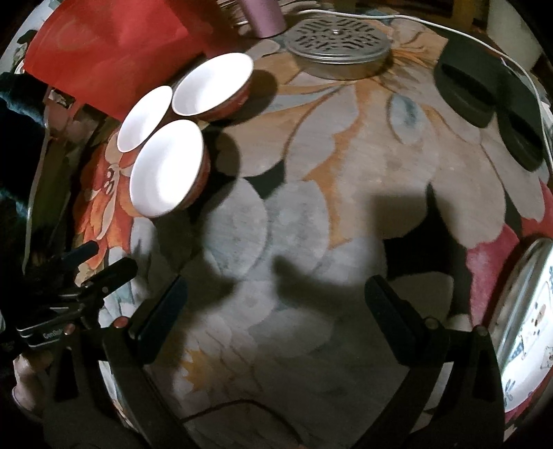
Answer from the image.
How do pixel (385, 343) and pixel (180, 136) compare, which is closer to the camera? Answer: pixel (385, 343)
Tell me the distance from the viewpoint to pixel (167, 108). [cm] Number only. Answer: 21.4
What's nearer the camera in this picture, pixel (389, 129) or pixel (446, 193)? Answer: pixel (446, 193)
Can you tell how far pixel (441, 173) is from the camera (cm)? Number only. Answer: 15.6
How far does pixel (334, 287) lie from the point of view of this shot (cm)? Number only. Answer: 16.8
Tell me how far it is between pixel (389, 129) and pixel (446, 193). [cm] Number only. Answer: 8.7
